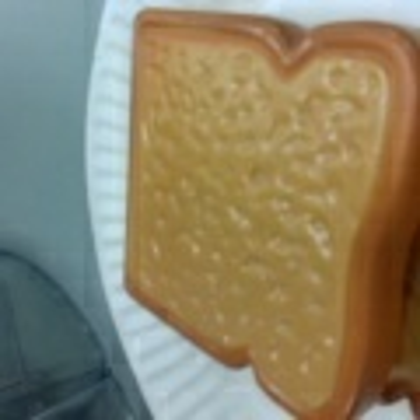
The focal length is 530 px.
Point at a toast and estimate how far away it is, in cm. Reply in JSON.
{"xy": [264, 218], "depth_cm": 11.5}
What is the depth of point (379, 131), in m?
0.094
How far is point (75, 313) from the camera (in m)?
0.263
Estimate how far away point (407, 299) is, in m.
0.115
